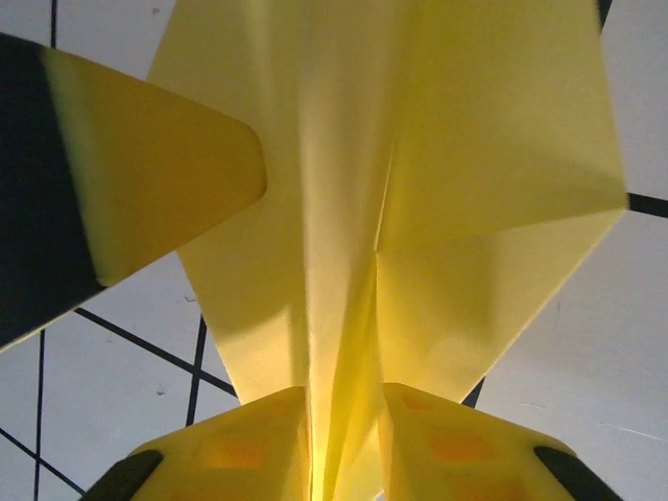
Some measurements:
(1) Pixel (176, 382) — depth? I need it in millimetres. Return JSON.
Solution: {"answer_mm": 172}
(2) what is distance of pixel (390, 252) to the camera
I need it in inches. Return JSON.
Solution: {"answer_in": 4.4}
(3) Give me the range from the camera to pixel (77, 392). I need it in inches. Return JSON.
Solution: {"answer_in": 8.0}
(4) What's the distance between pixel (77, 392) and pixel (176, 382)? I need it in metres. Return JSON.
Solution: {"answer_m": 0.071}
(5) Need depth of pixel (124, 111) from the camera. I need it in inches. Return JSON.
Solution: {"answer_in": 2.5}
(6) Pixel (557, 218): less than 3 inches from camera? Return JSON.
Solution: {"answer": false}
